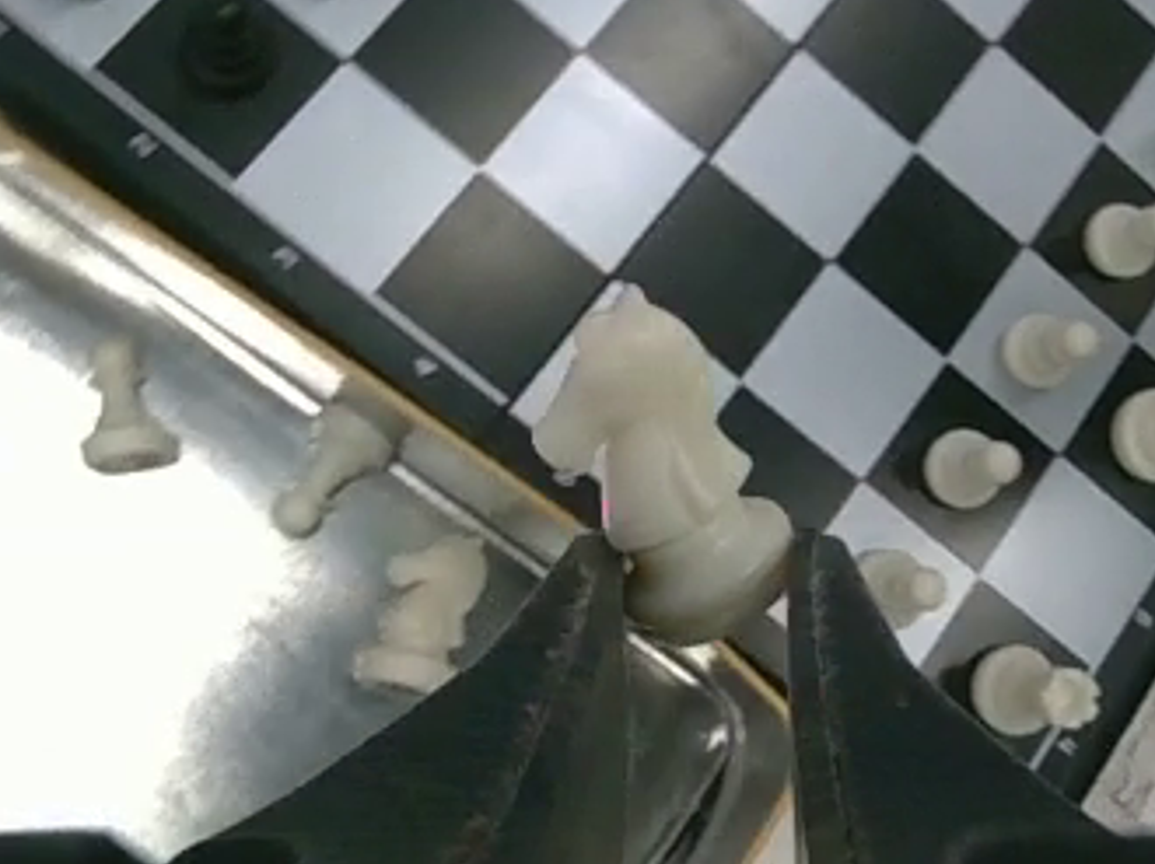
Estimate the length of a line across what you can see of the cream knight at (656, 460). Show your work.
Physical span ≈ 3.1 cm
Endpoints: (582, 329), (748, 621)
Span in the image = √((748 − 582)² + (621 − 329)²) = 336 px
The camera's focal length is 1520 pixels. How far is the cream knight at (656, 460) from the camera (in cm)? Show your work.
Distance from the camera = focal length × physical span / span in the image = 1520 × 3.1 / 336 = 14.0 cm
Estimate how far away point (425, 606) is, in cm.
27.8
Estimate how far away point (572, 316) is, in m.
0.289
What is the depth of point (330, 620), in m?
0.280
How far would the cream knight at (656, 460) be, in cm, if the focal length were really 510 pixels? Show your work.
Distance from the camera = focal length × physical span / span in the image = 510 × 3.1 / 336 = 4.7 cm
